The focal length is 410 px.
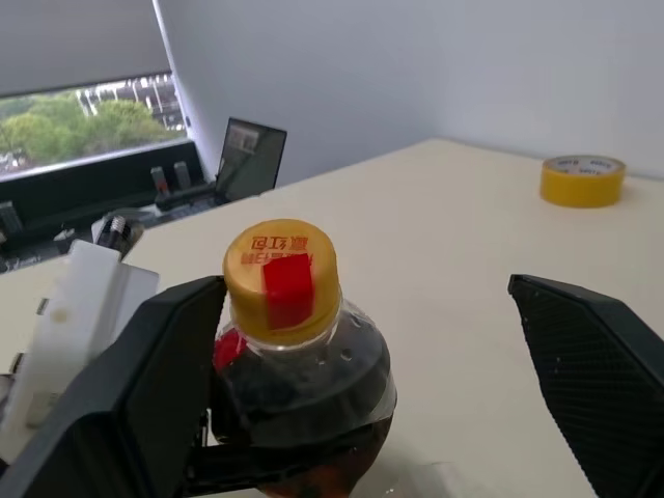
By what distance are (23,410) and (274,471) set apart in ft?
0.223

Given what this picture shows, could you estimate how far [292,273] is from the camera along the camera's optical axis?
0.094 meters

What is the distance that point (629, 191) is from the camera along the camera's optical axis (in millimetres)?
500

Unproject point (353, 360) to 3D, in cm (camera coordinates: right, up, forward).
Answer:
(0.7, -3.1, 11.4)

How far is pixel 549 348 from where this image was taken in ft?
0.287

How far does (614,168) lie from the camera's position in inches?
18.66

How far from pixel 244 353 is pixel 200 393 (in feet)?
0.102

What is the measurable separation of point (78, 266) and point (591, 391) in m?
0.130

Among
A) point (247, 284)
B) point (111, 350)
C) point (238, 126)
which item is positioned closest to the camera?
point (111, 350)

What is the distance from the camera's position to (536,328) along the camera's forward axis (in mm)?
93

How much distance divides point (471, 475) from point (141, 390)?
21.2 centimetres

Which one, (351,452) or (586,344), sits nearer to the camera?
(586,344)

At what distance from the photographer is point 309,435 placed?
10.8 cm

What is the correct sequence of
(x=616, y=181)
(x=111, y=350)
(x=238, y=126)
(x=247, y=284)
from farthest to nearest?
(x=238, y=126) → (x=616, y=181) → (x=247, y=284) → (x=111, y=350)

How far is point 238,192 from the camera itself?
3.205 feet

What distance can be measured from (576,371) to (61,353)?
0.120 metres

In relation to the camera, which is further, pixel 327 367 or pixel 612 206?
pixel 612 206

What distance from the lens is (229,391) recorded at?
11.2cm

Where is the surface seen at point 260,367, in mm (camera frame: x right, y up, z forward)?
(-18, -32, 111)

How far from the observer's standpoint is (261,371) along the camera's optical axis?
0.110 metres

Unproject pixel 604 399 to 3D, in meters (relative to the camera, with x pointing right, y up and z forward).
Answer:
(0.047, -0.026, 0.070)

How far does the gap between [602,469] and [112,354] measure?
85 millimetres

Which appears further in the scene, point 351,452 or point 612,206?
point 612,206
